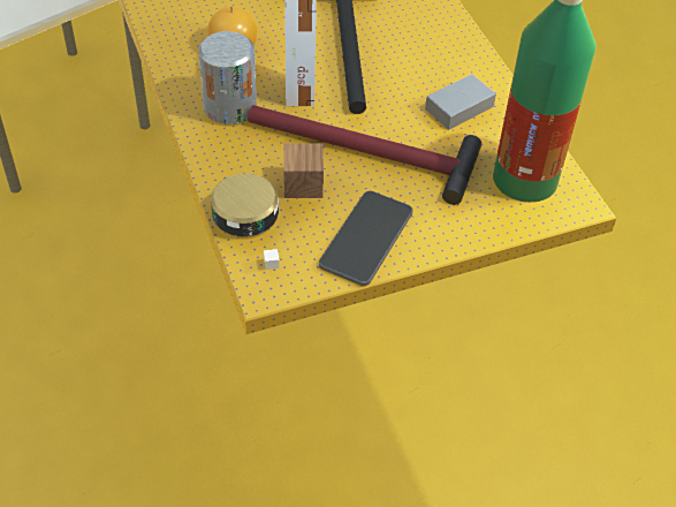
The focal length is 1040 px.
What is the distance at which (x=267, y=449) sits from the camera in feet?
7.16

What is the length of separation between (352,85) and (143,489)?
104.8 cm

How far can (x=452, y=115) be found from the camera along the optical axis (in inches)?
56.41

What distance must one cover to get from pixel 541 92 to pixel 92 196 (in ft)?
5.38

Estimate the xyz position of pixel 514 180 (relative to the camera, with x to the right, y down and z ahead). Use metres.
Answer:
(0.229, -0.095, 1.348)

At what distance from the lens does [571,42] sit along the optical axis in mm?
1181

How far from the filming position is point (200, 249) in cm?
252.3

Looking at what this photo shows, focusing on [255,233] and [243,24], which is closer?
[255,233]

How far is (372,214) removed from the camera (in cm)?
133.5

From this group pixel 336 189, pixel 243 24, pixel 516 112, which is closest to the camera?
pixel 516 112

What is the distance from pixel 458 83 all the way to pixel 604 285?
3.809 ft

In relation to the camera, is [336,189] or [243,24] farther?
[243,24]

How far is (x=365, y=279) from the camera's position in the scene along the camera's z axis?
1.27 m

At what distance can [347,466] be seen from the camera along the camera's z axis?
85.17 inches

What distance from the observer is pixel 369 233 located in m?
1.31

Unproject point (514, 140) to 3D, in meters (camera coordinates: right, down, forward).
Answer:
(0.221, -0.142, 1.303)

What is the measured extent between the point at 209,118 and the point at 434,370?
1.05 m
